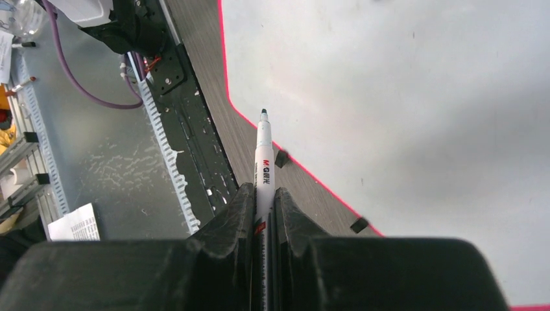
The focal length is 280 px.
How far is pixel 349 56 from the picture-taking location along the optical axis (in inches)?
8.70

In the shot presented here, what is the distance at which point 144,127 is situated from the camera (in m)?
0.559

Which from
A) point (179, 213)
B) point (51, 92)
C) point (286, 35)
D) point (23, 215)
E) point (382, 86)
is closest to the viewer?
point (382, 86)

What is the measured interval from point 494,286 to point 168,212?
56.1 centimetres

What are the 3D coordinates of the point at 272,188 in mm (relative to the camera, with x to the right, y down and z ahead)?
(0, 14, 134)

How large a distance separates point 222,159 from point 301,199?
6.11 inches

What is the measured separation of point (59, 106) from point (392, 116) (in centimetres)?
77.1

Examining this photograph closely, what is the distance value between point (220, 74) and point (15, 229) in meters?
0.818

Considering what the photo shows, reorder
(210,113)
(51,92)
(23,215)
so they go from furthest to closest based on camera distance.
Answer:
(23,215)
(51,92)
(210,113)

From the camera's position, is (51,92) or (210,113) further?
(51,92)

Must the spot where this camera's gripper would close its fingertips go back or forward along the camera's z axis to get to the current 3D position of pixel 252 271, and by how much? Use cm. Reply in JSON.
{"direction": "back", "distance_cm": 4.6}

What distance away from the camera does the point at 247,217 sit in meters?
0.101

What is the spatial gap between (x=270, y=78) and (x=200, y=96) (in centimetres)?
22.2

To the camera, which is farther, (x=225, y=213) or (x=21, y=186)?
(x=21, y=186)

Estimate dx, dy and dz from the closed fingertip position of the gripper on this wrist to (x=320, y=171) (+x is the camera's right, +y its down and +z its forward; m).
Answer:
(0.066, -0.002, 0.218)

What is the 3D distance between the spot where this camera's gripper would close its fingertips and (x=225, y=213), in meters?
0.048

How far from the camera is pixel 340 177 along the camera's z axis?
341 mm

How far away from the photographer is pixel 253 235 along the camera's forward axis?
0.380ft

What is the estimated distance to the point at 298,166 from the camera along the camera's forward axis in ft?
1.369

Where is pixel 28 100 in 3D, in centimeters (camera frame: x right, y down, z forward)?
(-64.2, -15.6, 73.4)

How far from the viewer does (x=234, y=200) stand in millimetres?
120

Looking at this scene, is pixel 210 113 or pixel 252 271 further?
pixel 210 113

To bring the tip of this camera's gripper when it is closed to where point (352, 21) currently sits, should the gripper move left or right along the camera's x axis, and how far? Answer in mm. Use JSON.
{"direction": "right", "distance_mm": 61}

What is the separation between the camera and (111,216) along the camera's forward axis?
608mm

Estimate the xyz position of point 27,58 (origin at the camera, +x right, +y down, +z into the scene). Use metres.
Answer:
(-0.643, -0.265, 0.731)

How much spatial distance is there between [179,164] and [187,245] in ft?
1.671

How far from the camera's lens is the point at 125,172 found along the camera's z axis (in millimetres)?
585
